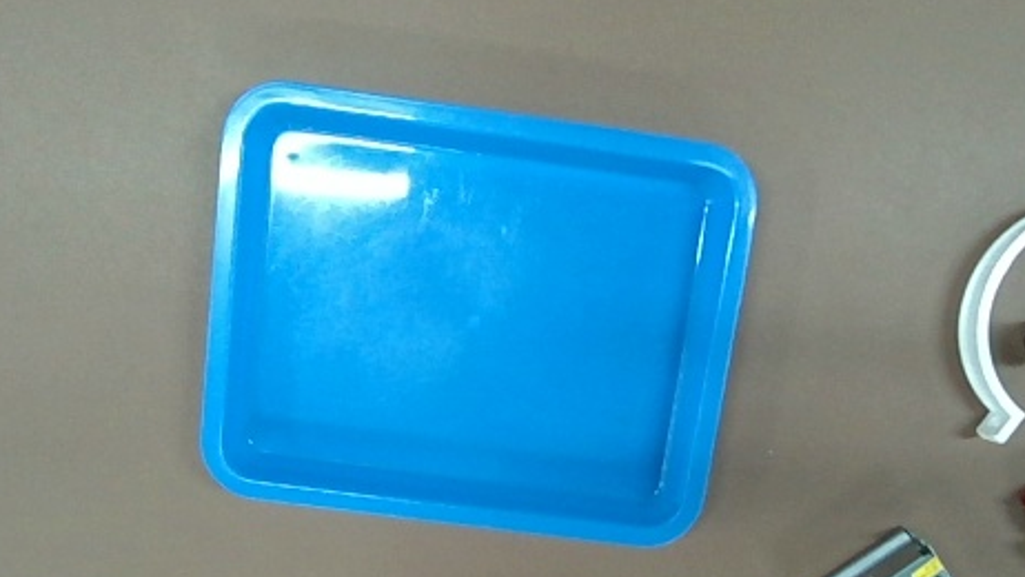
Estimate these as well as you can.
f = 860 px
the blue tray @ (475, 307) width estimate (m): 0.332
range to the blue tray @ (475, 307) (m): 0.577
